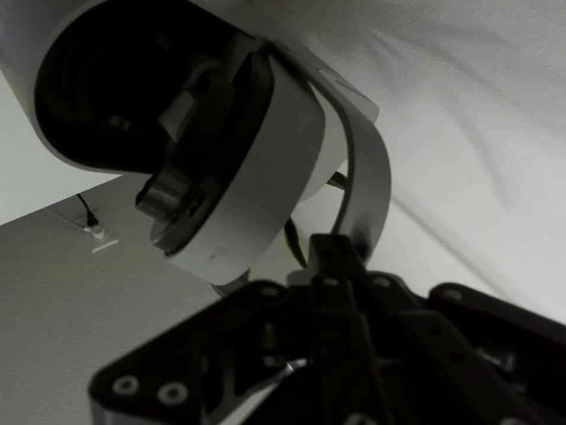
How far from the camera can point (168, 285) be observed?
41.65 inches

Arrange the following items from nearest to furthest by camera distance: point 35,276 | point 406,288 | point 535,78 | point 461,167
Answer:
point 406,288
point 535,78
point 461,167
point 35,276

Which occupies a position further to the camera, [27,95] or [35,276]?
[35,276]

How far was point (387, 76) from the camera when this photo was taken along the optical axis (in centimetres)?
70.5

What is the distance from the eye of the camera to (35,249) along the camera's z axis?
1031mm

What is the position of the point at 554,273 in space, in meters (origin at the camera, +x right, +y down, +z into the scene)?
(0.373, 0.084, 0.621)

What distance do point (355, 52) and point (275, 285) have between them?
26.91 inches

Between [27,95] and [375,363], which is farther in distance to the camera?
[27,95]

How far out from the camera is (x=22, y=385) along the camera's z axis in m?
0.886

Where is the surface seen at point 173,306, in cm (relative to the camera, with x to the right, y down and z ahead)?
(-26.8, 22.9, 103.5)

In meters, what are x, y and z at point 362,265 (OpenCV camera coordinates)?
(0.026, 0.018, 0.144)

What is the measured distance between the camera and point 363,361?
3.44 inches

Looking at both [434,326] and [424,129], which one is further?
[424,129]

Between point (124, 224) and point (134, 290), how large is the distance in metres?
0.184

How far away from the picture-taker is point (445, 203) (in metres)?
0.715

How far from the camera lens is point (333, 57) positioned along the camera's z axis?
2.518 ft

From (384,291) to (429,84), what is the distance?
1.976 feet

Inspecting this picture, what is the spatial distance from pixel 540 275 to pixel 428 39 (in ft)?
1.219

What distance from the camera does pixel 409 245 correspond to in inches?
31.91

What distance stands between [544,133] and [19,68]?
0.581m

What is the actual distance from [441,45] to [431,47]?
0.054 ft

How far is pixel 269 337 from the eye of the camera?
0.394ft

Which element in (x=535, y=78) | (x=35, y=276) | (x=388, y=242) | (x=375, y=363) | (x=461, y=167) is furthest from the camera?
(x=35, y=276)
